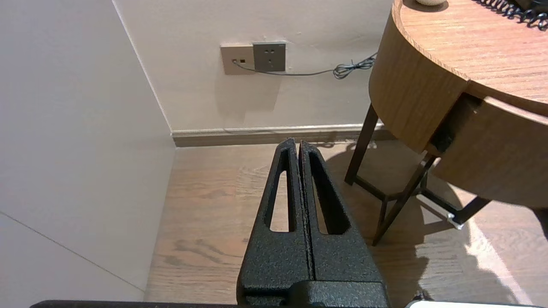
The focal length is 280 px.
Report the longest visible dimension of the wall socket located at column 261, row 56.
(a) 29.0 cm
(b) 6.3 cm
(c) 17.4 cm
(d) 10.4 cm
(c)
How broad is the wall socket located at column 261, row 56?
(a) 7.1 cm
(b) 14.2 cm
(a)
